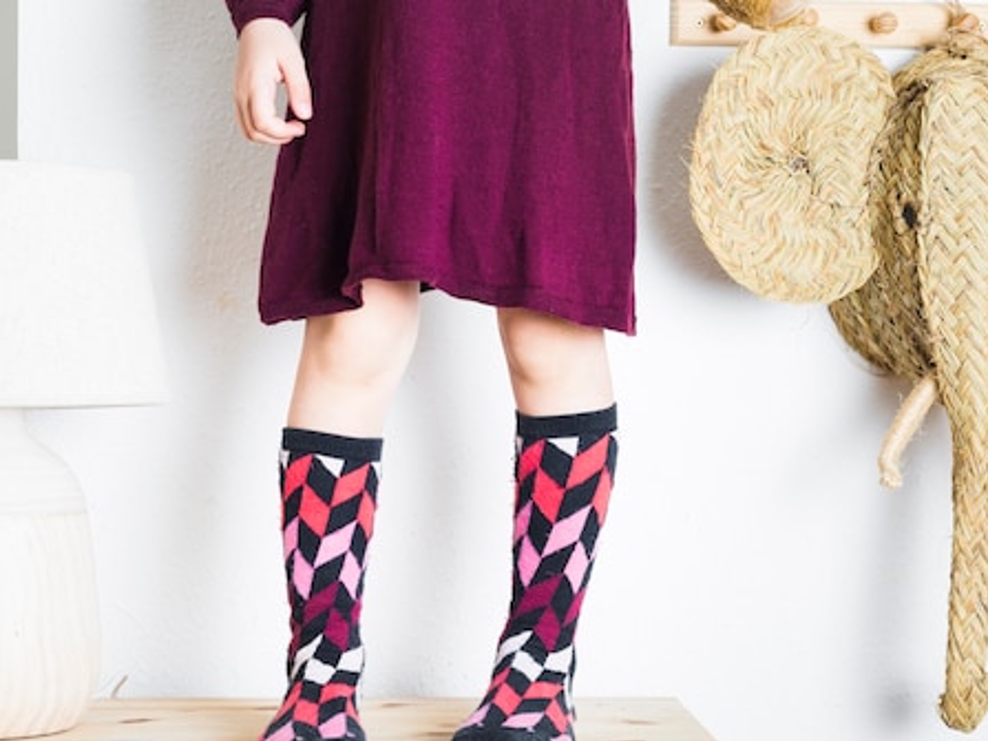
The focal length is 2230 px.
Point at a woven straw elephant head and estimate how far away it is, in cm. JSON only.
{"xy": [929, 253], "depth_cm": 176.2}
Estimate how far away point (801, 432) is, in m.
1.919
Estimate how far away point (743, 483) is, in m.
1.921
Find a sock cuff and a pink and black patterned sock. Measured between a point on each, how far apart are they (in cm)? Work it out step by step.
Sock cuff: at (332, 445), depth ≈ 163.2 cm
Pink and black patterned sock: at (544, 587), depth ≈ 165.3 cm
Gap across the image ≈ 18.8 cm
Depth gap = 165.3 − 163.2 = 2.1 cm
Straight-line distance = √(gap across the image² + depth gap²) = √(18.8² + 2.1²) = 18.9 cm
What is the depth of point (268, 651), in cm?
191.2
